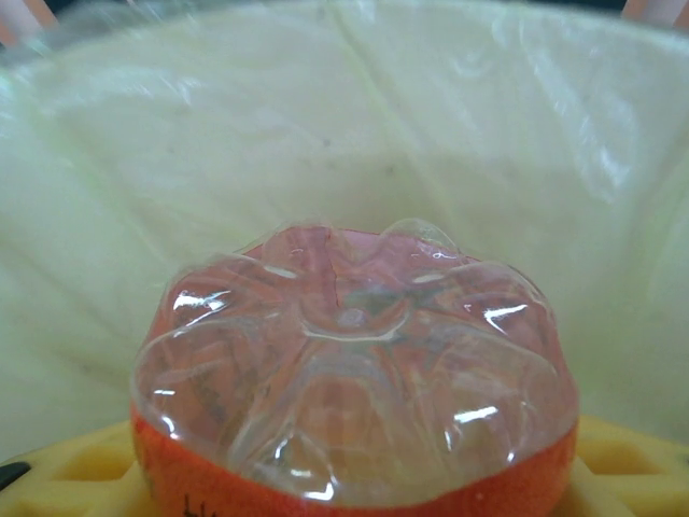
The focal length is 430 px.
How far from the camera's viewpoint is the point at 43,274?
131 mm

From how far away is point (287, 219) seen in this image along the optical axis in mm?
162

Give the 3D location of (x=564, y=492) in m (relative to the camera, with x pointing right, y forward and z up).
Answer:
(0.030, 0.057, -0.031)

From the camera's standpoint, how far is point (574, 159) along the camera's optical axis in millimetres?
112

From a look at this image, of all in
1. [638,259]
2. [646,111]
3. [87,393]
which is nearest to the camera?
[646,111]

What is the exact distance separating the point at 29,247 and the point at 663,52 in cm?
16.8

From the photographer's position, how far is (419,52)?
10.6 cm

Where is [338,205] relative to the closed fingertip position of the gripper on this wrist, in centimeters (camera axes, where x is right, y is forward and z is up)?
(-0.4, 6.1, 5.5)

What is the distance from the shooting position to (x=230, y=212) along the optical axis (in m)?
0.15

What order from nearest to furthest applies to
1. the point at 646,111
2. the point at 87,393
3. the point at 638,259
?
1. the point at 646,111
2. the point at 638,259
3. the point at 87,393

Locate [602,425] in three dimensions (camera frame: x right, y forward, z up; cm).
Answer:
(4.4, 7.2, -2.8)

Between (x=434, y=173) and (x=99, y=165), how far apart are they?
0.10m

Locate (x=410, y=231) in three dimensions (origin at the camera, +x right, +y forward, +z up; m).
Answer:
(0.023, 0.150, 0.011)

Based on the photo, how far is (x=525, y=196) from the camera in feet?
0.42

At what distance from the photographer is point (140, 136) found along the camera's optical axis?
0.388ft

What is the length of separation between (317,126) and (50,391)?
12.7 cm

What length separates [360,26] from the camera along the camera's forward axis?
0.10 m

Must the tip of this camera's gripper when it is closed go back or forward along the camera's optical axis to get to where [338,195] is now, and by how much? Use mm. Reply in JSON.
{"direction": "forward", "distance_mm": 58}

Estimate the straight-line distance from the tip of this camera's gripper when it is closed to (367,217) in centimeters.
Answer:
8.0

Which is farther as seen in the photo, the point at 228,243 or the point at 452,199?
the point at 228,243

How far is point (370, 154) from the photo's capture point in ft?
0.44

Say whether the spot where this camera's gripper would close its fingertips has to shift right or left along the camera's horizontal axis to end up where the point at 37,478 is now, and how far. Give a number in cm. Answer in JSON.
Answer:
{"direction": "left", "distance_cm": 4.6}

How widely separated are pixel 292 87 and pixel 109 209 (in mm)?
68

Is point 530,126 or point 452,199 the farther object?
point 452,199

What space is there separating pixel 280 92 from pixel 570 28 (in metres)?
0.07

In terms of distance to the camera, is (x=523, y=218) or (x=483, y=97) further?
(x=523, y=218)

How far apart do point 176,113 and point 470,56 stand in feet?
0.26
